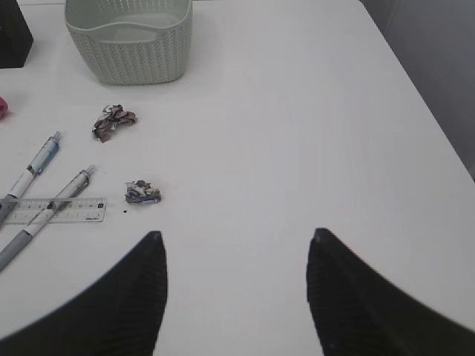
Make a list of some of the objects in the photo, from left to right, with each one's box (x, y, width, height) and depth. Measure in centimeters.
1. white pen: [0, 165, 94, 106]; 39.4 cm
2. white pen: [0, 132, 60, 94]; 42.2 cm
3. red object: [0, 97, 8, 20]; 45.2 cm
4. black box: [0, 0, 33, 68]; 50.7 cm
5. clear plastic ruler: [4, 197, 103, 28]; 37.6 cm
6. gray plastic basket: [65, 0, 127, 85]; 43.3 cm

